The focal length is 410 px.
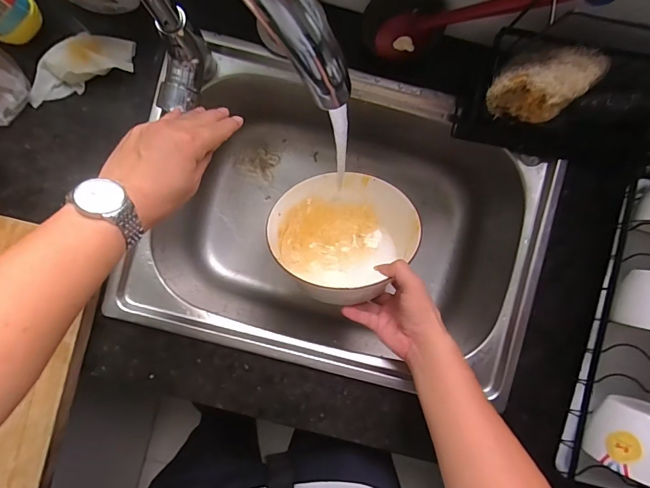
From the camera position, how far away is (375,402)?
523 millimetres

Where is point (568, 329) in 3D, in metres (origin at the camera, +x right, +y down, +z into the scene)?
(0.310, 0.108, 0.523)

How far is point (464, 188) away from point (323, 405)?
0.414 metres

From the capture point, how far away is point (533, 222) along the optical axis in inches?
20.67

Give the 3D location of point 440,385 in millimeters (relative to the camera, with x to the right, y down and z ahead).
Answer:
(121, 149, 429)

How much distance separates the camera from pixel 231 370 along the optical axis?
1.681 feet

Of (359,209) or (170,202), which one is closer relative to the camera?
(170,202)

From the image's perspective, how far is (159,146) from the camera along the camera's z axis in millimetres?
355

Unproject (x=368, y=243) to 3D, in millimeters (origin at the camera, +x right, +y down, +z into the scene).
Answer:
(64, 0, 602)

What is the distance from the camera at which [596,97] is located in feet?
1.406

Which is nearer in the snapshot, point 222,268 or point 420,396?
point 420,396

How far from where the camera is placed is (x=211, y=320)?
0.518m

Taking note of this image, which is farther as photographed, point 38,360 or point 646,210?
point 646,210

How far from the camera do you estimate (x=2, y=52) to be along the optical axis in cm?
48.0

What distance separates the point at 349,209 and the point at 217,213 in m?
0.226

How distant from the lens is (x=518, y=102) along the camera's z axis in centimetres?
39.6

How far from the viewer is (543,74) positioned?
368mm

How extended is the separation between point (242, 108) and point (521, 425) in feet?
2.006

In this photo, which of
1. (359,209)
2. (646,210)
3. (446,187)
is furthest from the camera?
(446,187)

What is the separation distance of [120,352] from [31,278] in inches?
10.83

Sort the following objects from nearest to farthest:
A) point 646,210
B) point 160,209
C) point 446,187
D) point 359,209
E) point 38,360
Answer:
point 38,360
point 160,209
point 646,210
point 359,209
point 446,187

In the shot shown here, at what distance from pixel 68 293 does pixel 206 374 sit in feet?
0.883

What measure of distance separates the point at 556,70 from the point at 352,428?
0.460m
